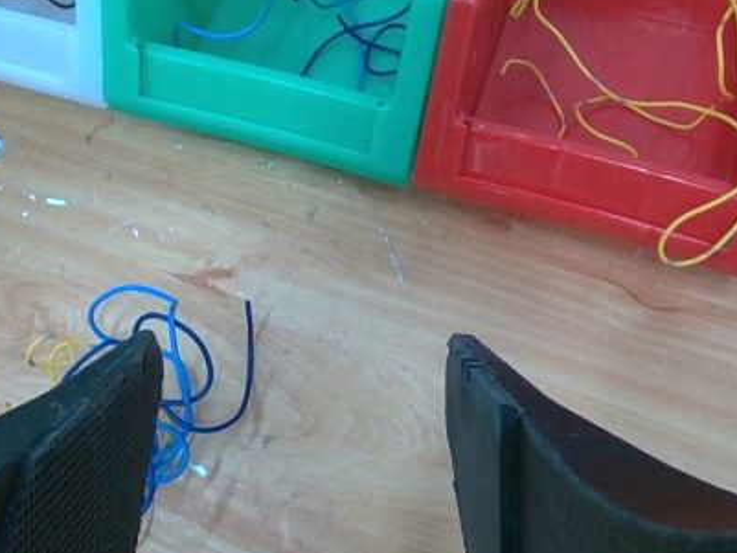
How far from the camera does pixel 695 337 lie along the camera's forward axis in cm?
28.0

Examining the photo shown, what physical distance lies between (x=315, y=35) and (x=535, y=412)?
259 mm

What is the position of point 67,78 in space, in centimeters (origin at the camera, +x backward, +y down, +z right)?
(-29.5, -7.6, -11.5)

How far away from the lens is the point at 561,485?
0.264 ft

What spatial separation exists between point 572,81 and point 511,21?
0.037 m

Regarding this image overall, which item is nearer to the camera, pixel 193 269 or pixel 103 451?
pixel 103 451

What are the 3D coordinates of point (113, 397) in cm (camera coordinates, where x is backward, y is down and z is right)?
(-11.4, 1.8, -3.7)

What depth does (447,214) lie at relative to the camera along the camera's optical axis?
0.992 ft

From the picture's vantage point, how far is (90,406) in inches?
4.13

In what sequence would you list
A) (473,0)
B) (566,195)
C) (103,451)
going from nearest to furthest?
(103,451) < (473,0) < (566,195)

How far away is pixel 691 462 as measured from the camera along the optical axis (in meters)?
0.266

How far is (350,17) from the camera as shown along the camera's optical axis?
0.333 metres

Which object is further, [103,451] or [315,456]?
[315,456]

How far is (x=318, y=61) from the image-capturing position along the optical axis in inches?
12.84

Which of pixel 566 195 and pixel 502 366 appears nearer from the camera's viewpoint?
pixel 502 366

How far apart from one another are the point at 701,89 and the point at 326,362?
180 mm

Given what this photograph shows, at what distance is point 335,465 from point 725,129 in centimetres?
19.2

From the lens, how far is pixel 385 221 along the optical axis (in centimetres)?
30.3

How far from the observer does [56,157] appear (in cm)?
32.2

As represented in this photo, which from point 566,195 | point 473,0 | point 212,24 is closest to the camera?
point 473,0

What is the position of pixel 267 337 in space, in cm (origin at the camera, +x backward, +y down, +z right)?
(-29.0, 2.2, -3.7)

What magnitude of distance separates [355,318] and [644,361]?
0.334 ft

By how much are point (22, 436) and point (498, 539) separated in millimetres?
60
